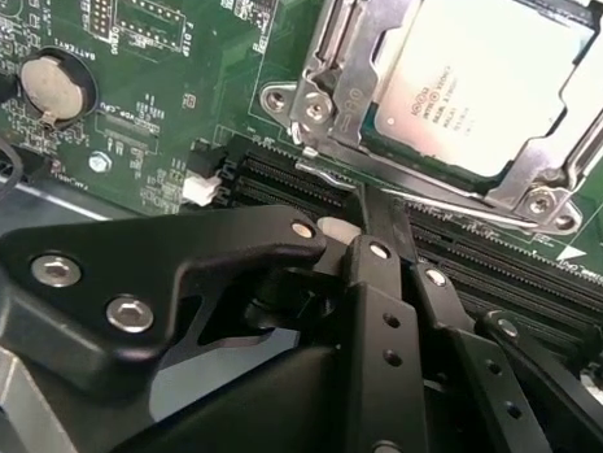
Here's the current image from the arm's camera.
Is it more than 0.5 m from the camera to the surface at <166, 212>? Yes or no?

no

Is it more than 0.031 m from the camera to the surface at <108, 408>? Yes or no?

yes

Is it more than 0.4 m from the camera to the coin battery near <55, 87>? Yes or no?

no

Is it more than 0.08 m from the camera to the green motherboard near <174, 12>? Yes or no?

yes

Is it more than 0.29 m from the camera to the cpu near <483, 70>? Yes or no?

no

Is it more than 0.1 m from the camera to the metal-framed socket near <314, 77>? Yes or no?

yes

